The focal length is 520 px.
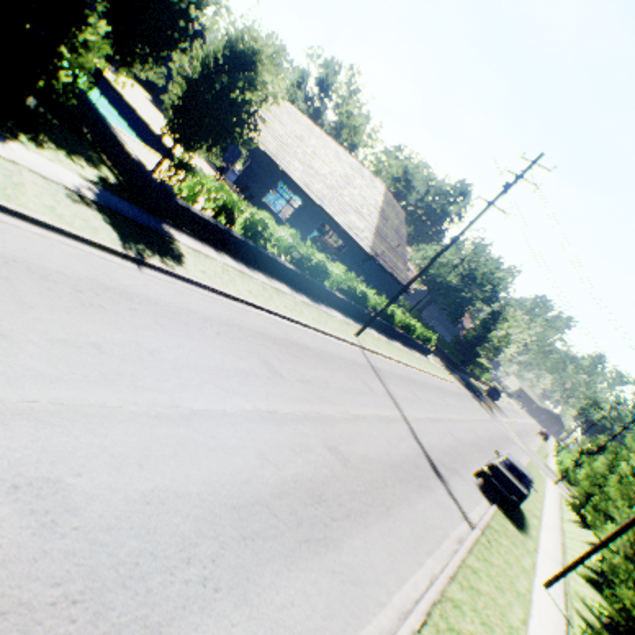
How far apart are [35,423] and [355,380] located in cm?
1482

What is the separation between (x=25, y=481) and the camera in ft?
15.8

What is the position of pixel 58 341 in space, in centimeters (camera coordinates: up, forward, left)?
(-33, 696, 361)

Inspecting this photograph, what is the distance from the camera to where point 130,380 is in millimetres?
7630

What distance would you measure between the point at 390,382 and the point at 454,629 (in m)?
15.7

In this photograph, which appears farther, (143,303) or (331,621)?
(143,303)

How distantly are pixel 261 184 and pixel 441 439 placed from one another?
23.4 m

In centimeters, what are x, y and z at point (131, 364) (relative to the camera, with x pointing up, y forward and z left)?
(-74, 803, 294)

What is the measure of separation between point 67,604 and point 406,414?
18.6 m

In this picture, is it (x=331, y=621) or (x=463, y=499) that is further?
(x=463, y=499)

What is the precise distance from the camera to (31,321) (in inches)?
269

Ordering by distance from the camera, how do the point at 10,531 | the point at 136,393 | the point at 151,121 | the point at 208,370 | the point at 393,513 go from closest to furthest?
the point at 10,531, the point at 136,393, the point at 208,370, the point at 393,513, the point at 151,121

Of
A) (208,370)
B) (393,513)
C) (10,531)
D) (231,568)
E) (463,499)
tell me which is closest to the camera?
(10,531)

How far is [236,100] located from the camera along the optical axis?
15470 mm

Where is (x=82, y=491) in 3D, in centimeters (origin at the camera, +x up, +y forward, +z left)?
(-183, 530, 248)

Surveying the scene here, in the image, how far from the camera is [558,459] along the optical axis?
3014 inches

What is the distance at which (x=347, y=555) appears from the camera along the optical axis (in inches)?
347

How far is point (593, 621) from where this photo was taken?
60.8 feet

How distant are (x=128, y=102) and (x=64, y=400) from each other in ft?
99.1

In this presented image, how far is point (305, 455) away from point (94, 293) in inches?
203

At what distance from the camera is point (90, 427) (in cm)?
615

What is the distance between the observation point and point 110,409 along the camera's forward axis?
6.72m

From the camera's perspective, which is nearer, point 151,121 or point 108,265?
point 108,265
